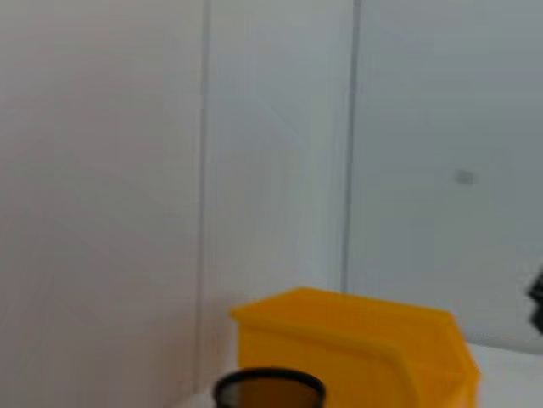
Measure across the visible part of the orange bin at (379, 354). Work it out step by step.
Actual size ≈ 23.8 cm
Edge pixels: (239, 334), (478, 374)
Size in the image = √((478 − 239)² + (374 − 334)²) = 242 px
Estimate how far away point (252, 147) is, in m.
0.668
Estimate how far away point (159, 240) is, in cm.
53.2
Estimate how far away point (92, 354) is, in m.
0.471
